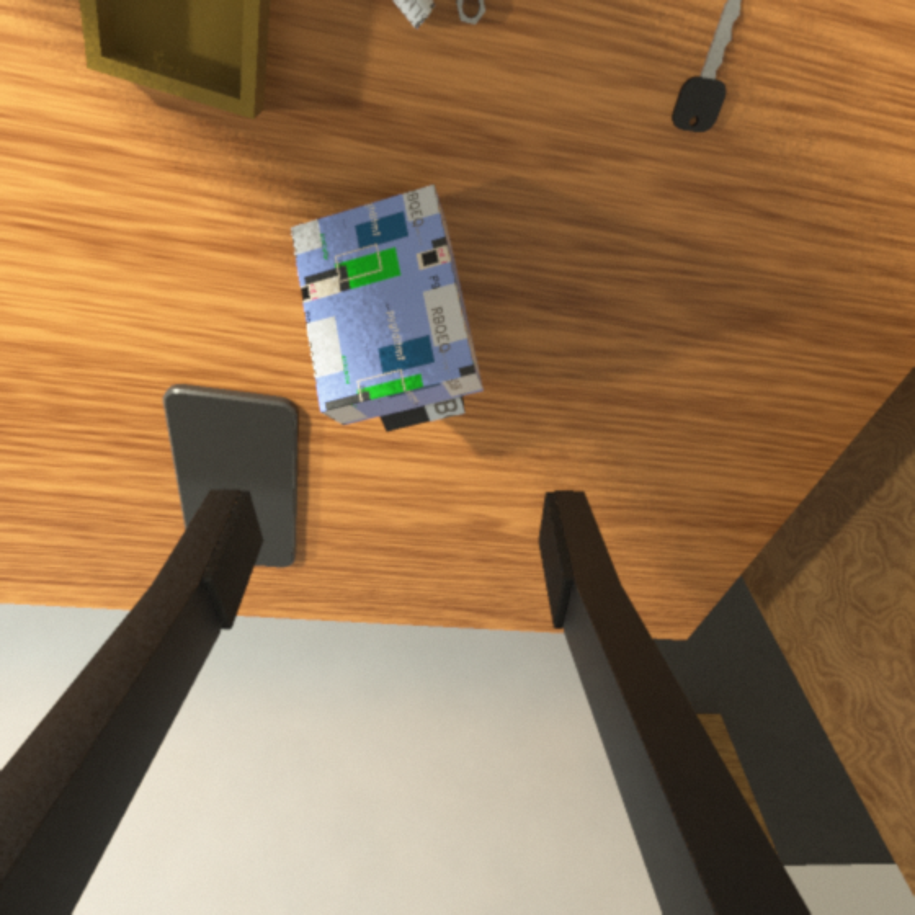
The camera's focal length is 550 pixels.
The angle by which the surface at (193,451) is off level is 0°.
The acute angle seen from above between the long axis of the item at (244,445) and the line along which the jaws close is 79°.
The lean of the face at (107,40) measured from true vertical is 2°.
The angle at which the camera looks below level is 49°.
